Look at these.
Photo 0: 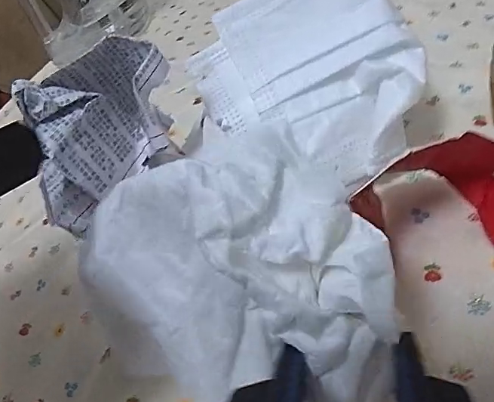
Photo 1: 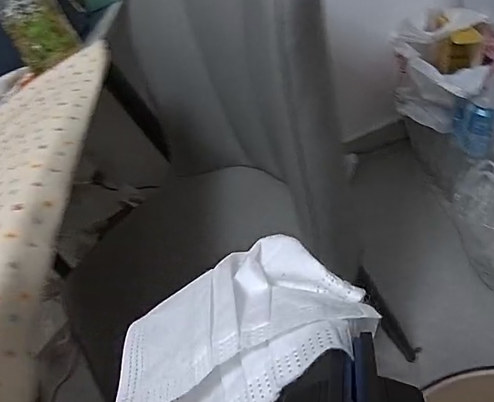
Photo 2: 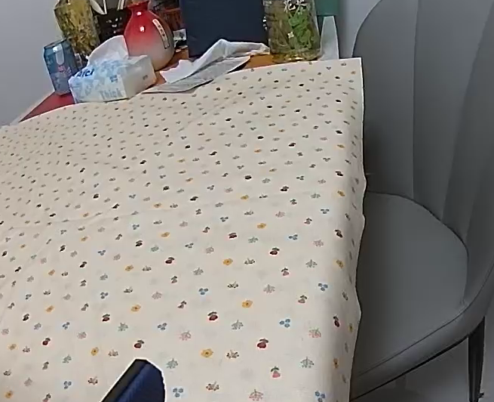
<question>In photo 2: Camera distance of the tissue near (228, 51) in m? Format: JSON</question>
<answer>{"result_m": 0.818}</answer>
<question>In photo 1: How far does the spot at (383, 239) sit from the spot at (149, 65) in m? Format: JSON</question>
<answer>{"result_m": 0.692}</answer>
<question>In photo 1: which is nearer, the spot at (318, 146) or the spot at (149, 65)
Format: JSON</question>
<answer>{"result": "spot at (318, 146)"}</answer>
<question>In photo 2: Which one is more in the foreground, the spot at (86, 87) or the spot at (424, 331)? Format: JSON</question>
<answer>{"result": "spot at (424, 331)"}</answer>
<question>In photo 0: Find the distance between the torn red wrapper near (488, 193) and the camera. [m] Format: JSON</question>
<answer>{"result_m": 0.160}</answer>
